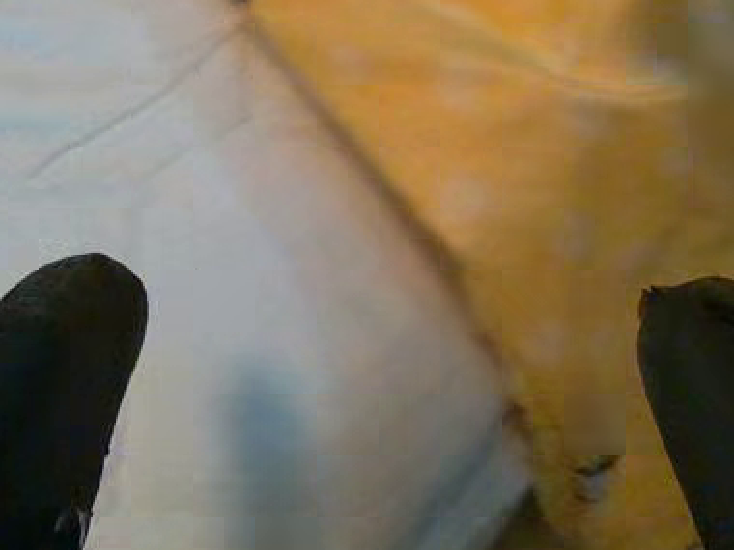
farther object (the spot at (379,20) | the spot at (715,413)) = the spot at (379,20)
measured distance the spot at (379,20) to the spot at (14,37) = 4.4 in
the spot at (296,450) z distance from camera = 8.0 in
